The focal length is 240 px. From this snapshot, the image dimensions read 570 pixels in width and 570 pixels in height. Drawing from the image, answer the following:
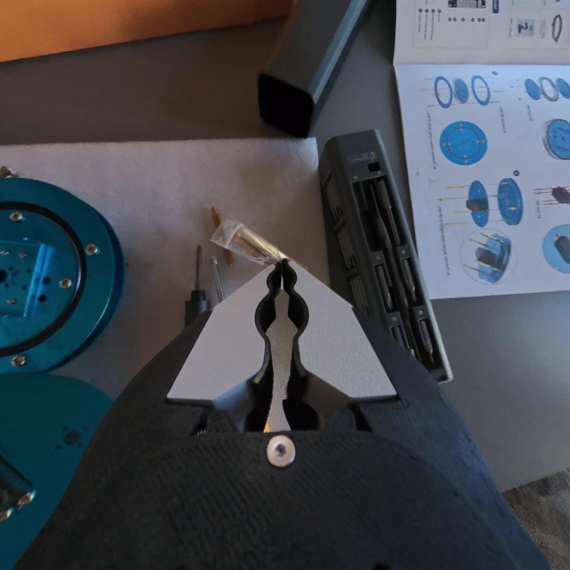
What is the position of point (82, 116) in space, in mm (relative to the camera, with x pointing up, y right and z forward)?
(134, -161, 190)

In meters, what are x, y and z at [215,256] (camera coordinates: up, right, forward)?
(0.022, -0.052, 0.180)

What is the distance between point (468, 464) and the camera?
51 mm

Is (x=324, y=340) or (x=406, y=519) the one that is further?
(x=324, y=340)

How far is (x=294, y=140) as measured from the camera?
19.6 centimetres

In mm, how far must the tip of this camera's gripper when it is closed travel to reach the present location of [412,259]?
83

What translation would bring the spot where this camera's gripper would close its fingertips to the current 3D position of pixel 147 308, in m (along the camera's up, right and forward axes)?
(-0.030, -0.098, 0.020)

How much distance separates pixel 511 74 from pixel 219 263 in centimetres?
30.6

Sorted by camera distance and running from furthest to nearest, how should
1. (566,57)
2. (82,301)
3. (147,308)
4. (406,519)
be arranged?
1. (566,57)
2. (147,308)
3. (82,301)
4. (406,519)

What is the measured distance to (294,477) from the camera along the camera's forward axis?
46mm

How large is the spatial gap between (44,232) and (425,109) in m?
0.30

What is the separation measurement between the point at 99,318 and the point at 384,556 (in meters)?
0.16

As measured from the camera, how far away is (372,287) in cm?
15.1

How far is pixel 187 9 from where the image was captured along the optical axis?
0.19 metres

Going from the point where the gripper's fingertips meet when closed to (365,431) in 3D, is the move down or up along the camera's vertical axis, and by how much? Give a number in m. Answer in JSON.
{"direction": "down", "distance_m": 0.049}

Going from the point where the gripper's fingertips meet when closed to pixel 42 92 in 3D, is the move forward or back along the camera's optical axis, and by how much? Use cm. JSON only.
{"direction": "forward", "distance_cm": 3.7}

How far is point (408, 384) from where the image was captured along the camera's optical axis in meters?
0.07

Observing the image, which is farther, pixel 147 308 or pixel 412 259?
pixel 147 308

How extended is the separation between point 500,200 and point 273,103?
0.653 ft

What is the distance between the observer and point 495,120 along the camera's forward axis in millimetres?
205

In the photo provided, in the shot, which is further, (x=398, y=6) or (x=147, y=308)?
(x=398, y=6)

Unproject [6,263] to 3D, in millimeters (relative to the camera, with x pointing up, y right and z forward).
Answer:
(13, -160, 138)

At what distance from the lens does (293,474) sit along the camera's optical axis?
0.05 meters

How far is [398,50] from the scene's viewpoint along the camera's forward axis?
21.0cm

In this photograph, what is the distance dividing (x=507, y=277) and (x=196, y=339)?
240 millimetres

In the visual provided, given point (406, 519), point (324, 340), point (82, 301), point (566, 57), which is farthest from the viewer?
point (566, 57)

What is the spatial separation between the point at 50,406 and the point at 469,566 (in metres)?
0.19
